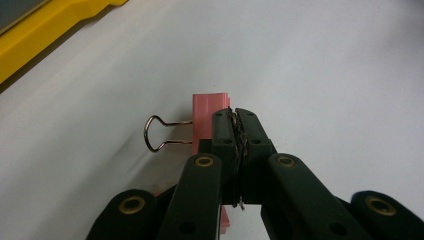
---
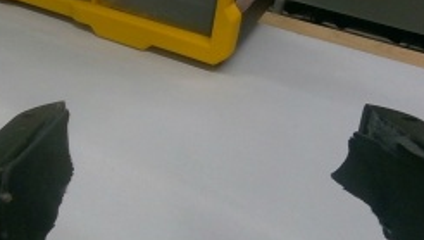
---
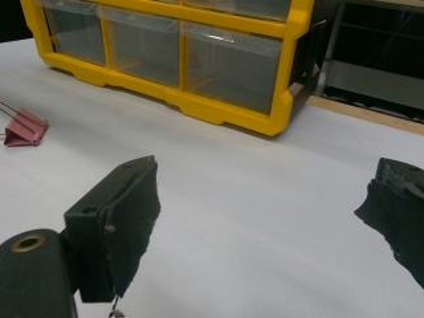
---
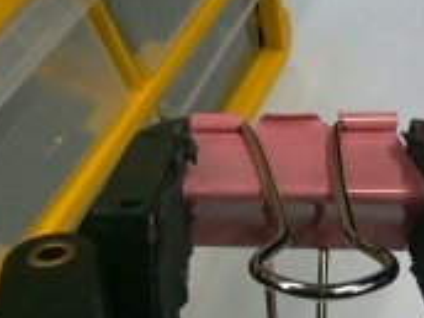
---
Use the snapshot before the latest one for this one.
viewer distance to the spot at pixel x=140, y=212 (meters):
0.084
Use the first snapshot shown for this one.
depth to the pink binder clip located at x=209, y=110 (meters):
0.115
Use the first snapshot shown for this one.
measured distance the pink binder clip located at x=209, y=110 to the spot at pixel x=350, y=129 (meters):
0.115
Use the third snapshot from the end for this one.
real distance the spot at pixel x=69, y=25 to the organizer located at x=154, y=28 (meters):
0.096
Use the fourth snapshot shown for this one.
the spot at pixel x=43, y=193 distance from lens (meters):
0.229
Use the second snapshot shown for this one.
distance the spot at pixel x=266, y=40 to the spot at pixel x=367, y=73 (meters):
0.099
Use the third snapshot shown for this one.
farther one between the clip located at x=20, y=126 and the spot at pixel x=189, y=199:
clip located at x=20, y=126
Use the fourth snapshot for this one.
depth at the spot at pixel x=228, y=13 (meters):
0.301
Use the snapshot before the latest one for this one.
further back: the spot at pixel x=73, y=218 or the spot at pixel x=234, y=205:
spot at pixel x=234, y=205
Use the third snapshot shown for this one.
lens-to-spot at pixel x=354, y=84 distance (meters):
1.572
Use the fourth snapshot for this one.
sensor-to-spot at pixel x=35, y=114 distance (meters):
0.210
